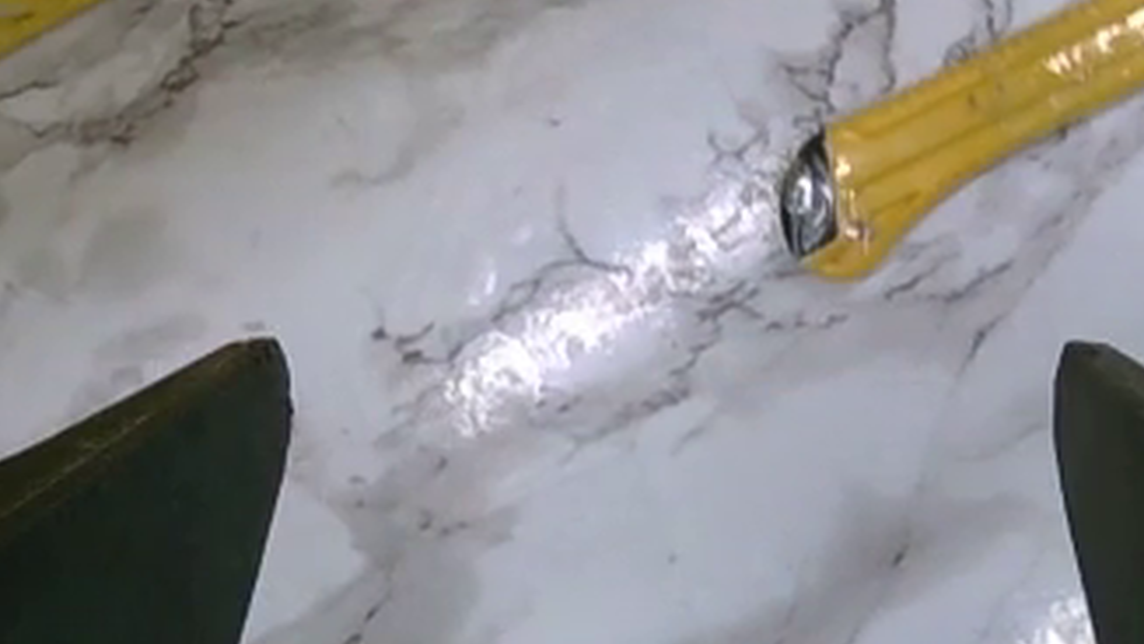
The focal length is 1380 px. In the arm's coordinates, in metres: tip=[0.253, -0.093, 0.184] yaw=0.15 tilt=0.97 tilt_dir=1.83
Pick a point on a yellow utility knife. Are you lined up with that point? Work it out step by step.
Yellow utility knife: at (897, 159)
Going straight down, the gripper lands at: (812, 348)
Error right in the image ≈ 0.021 m
Error up in the image ≈ 0.042 m
Image right, in the arm's axes = (cos(yaw), sin(yaw)) = (cos(0.15), sin(0.15)) = (0.989, 0.149)
Image up, in the arm's axes = (-sin(yaw), cos(yaw)) = (-0.149, 0.989)
Move = error right × image right + error up × image up = 0.021 × (0.989, 0.149) + 0.042 × (-0.149, 0.989) = (0.015, 0.045) m
Goal = tip + move = (0.253, -0.093) + (0.015, 0.045) = (0.268, -0.048) m
Distance to move = √(0.015² + 0.045²) = 0.047 m
Lined up (within 0.02 m)? 0.047 ≥ 0.02, so no
